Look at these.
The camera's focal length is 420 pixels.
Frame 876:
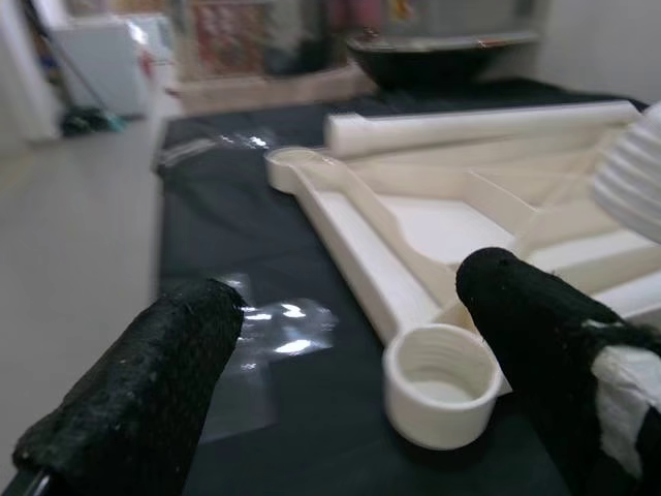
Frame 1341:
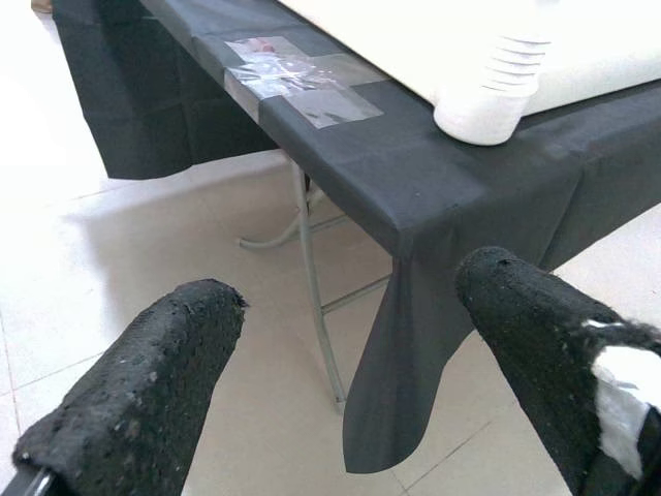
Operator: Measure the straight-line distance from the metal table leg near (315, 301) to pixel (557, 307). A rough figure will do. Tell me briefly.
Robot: The Euclidean distance from the metal table leg near (315, 301) to pixel (557, 307) measures 88 centimeters.
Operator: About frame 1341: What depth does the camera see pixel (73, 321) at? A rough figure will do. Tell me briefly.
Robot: Pixel (73, 321) has a depth from the camera of 90 centimeters.
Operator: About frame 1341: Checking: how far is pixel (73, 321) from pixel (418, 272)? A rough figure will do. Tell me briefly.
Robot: The distance of pixel (73, 321) from pixel (418, 272) is about 92 centimeters.
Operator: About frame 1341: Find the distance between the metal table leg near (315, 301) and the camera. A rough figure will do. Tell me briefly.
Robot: The depth of the metal table leg near (315, 301) is 94 centimeters.
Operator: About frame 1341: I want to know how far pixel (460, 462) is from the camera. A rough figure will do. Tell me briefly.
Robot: Pixel (460, 462) appears at a camera distance of 78 centimeters.
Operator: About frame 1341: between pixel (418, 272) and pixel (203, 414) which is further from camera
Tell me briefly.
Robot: When pixel (418, 272) and pixel (203, 414) are compared by camera distance, the farther is pixel (418, 272).
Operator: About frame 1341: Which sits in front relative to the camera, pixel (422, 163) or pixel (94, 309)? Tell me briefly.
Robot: Weighing pixel (422, 163) against pixel (94, 309) for camera distance, the nearer is pixel (422, 163).
